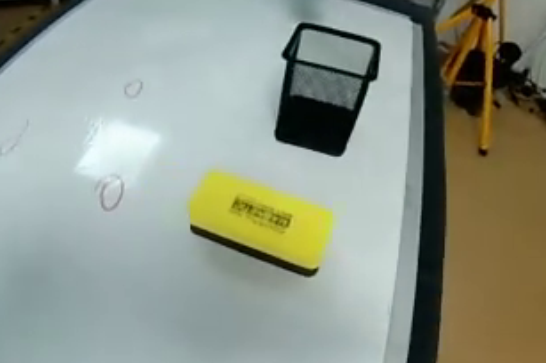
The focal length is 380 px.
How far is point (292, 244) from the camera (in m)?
0.272
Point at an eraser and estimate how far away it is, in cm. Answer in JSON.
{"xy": [256, 219], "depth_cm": 27.6}
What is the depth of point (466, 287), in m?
1.259
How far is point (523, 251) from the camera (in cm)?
140.1
